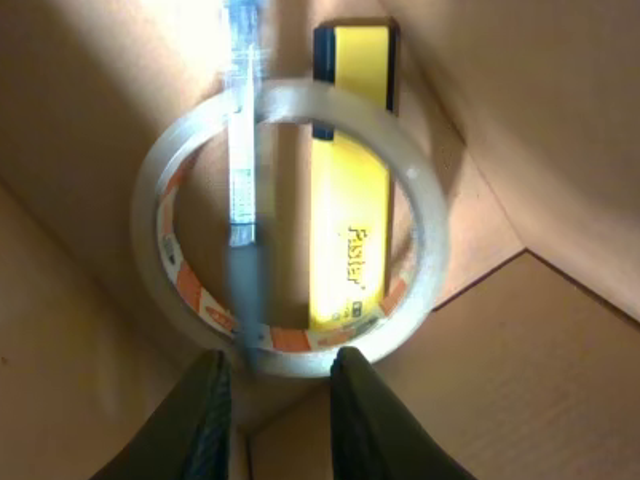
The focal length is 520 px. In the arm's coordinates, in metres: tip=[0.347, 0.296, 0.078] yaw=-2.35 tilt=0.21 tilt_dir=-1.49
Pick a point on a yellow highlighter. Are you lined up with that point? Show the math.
Yellow highlighter: pixel (355, 48)
Where the gripper would land: (244, 235)
Offset right in the image ~ 0.031 m
Offset up in the image ~ 0.061 m
Image right, in the arm's axes = (cos(yaw), sin(yaw)) = (cos(-2.35), sin(-2.35)) = (-0.703, -0.711)
Image up, in the arm's axes = (-sin(yaw), cos(yaw)) = (0.711, -0.703)
Move = offset right * image right + offset up * image up = 0.031 * (-0.703, -0.711) + 0.061 * (0.711, -0.703) = (0.022, -0.065) m
Goal = tip + move = (0.347, 0.296) + (0.022, -0.065) = (0.369, 0.231) m
Length of the move = sqrt(0.022**2 + (-0.065)**2) = 0.069 m
Lined up (within 0.02 m)? 0.069 >= 0.02, so no
